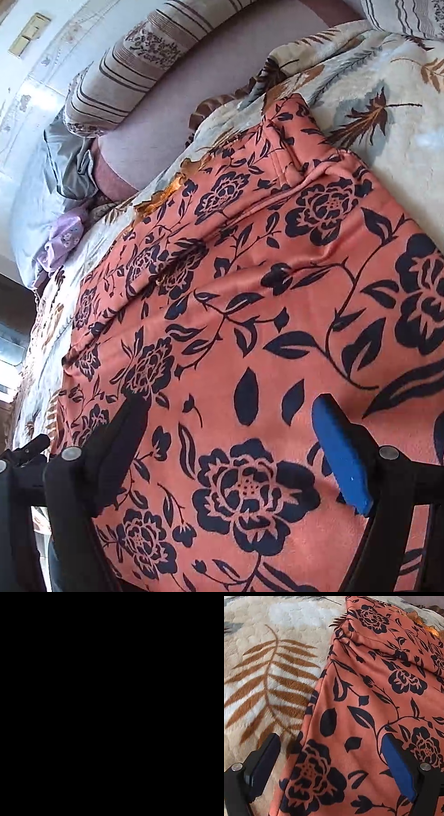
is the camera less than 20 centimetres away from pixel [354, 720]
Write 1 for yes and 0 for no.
1
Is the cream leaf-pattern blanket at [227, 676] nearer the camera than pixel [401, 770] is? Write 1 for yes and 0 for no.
0
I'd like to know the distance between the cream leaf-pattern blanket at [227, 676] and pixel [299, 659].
The distance is about 8.4 centimetres.
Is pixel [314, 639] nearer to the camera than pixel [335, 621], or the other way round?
The nearer one is pixel [314, 639].
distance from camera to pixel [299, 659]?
17.4 centimetres or so.
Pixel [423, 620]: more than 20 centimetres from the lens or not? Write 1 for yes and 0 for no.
1
